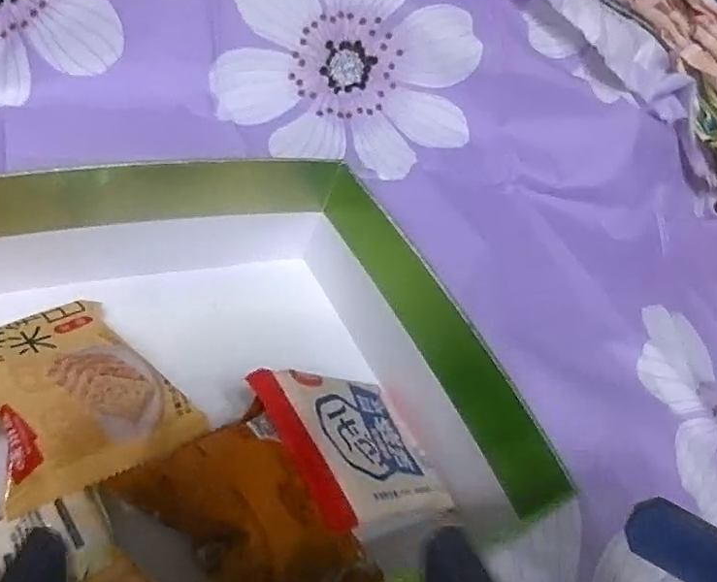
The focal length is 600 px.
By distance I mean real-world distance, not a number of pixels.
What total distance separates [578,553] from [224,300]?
0.23m

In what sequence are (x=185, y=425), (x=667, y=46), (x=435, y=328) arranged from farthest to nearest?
(x=667, y=46)
(x=435, y=328)
(x=185, y=425)

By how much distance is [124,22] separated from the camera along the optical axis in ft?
1.36

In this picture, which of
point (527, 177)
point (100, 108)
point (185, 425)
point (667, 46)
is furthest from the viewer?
point (667, 46)

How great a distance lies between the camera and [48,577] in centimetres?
8.4

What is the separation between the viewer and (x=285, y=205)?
1.017ft

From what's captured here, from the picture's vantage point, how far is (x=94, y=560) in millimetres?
162

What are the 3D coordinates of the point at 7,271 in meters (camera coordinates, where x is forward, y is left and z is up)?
(0.243, 0.160, 0.013)

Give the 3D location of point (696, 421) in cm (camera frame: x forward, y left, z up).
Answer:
(40.0, -26.4, -8.7)

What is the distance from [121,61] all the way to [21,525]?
38.1 cm

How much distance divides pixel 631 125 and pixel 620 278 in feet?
0.57

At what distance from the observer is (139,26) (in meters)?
0.42

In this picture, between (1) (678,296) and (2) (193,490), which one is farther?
(1) (678,296)

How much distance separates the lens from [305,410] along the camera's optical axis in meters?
0.22

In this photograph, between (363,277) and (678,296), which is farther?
(678,296)

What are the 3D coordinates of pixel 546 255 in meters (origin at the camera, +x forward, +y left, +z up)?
(0.459, -0.150, 0.031)

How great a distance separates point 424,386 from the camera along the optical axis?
0.894 feet

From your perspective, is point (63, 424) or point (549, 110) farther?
point (549, 110)

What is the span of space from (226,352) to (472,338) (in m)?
0.12

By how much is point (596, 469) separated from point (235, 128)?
348mm

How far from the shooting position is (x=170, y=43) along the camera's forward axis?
43.5 centimetres

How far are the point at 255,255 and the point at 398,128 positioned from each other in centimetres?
24.0

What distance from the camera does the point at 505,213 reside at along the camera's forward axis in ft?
1.57
